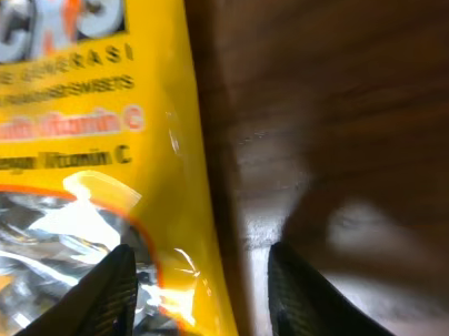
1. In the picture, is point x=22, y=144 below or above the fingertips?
above
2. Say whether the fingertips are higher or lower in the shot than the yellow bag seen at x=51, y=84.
lower
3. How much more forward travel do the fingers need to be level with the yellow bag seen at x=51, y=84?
about 0.016 m
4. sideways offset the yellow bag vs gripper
left: 0.037 m
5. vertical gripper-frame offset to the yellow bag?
up: 0.046 m
